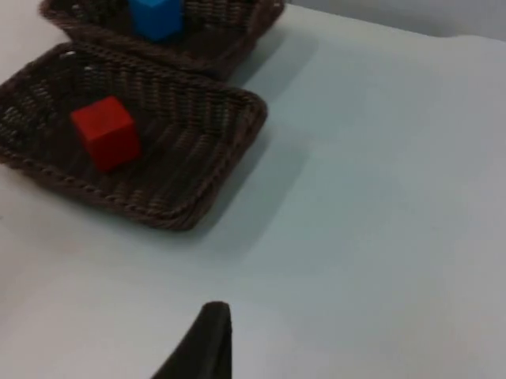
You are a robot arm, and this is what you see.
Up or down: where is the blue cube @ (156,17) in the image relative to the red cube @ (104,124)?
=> up
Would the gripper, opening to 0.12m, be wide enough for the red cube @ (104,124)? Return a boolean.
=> True
